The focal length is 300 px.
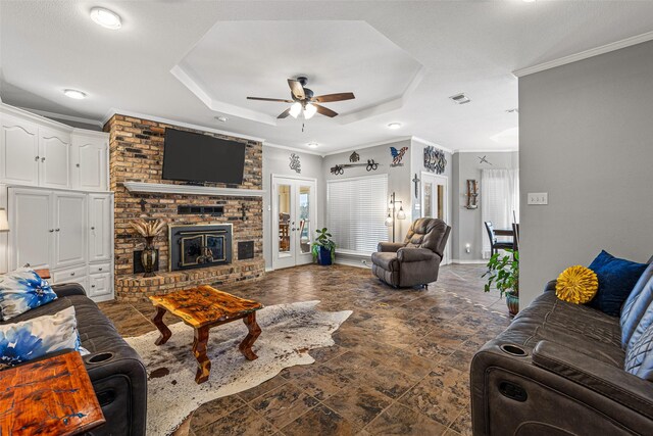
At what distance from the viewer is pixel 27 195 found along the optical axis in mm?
3457

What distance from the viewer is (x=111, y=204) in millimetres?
4352

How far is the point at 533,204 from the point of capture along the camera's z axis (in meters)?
3.04

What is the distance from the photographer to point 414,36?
2502 millimetres

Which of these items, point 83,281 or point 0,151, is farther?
point 83,281

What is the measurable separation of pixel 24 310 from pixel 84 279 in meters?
2.35

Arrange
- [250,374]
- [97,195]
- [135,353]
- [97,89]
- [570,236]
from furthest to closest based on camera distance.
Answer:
[97,195]
[97,89]
[570,236]
[250,374]
[135,353]

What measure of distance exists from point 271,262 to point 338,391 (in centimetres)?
456

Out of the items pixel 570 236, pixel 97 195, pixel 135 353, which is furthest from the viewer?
pixel 97 195

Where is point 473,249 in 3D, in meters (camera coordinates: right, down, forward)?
(3.48, 0.75, 7.11)

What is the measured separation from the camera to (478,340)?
112 inches

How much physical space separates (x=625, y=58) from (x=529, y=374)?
2.97m

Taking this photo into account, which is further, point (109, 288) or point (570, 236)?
point (109, 288)

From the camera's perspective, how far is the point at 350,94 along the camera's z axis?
3.29 meters

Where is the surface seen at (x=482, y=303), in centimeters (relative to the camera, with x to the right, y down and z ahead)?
(206, 114, 399)

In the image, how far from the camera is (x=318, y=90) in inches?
155

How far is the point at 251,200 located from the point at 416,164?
11.1ft

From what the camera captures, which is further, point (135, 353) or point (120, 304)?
point (120, 304)

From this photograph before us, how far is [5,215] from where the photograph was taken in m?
2.97

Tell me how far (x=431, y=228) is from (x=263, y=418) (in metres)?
4.01

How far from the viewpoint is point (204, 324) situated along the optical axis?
2.15 m

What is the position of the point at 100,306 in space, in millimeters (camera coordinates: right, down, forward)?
(-2972, 1167, 3957)

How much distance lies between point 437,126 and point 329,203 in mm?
3175
